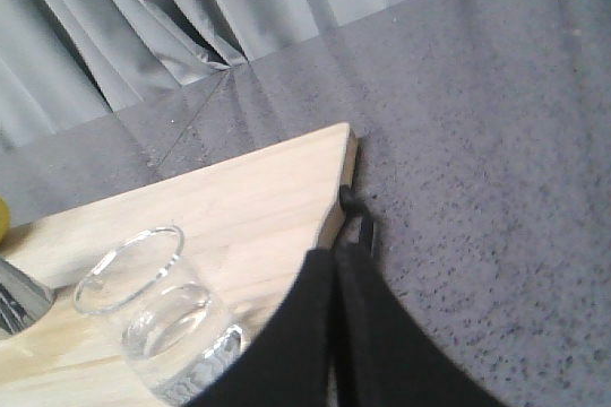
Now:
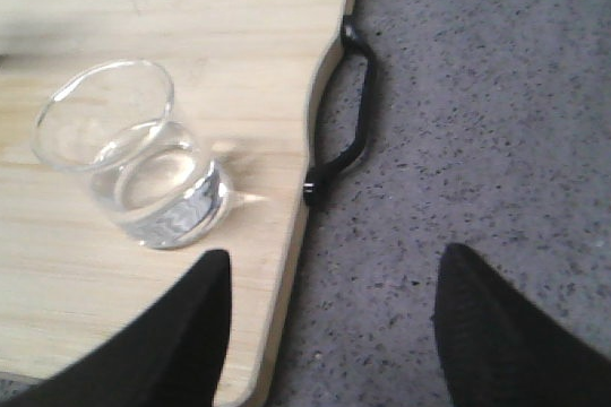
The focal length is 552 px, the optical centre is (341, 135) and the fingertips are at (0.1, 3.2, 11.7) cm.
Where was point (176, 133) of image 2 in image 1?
[196, 295]
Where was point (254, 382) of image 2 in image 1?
out of view
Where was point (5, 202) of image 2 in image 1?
[55, 400]
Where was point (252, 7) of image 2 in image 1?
[266, 198]
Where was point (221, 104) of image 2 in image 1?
[240, 276]
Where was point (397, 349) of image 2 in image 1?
out of view
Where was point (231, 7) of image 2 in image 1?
[249, 203]
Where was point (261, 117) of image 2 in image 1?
[274, 276]
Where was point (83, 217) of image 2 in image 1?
[122, 397]
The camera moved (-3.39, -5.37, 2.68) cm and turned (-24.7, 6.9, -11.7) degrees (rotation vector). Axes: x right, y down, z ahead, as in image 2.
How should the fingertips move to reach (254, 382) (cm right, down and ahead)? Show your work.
Match in image 1: out of view, so can't triangulate
Estimated depth ≈ 17.7 cm
Right of the camera = (x − centre x) × depth ÷ focal length = (254 − 341) × 17.7 ÷ 552 = -2.8 cm
Down from the camera = (y − centre y) × depth ÷ focal length = (382 − 135) × 17.7 ÷ 552 = 7.9 cm
Offset = (right, down, depth) − fingertips = (-2.8, 7.9, 17.7) − (0.1, 3.2, 11.7) = (-2.9, 4.7, 6.0) cm
Is that point where the fingertips would close? no
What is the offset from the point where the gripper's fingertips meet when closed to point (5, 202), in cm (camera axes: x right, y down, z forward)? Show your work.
Match in image 1: (55, 400)
Lens distortion: small
With the camera's turn undone = (55, 400) rotated by (24.7, -6.9, 11.7) degrees = (-31, 87)
Parallax in y = 87 − 202 = -115 px
Pixels from centre = 87 − 135 = -48 px
Depth = (focal length × move down − pixels from centre × move ahead) ÷ parallax = (552 × (-5.37) − (-48) × 2.68) ÷ (-115) = (-2964.24 − (-128.64)) ÷ (-115) = -2835.6 ÷ (-115) = 24.7 cm
Right of the camera ≈ -14.9 cm
Down from the camera ≈ 3.0 cm
Offset = (right, down, depth) − fingertips = (-14.9, 3.0, 24.7) − (0.1, 3.2, 11.7) = (-15.0, -0.2, 13.0) cm
Is that point where the fingertips would close? no
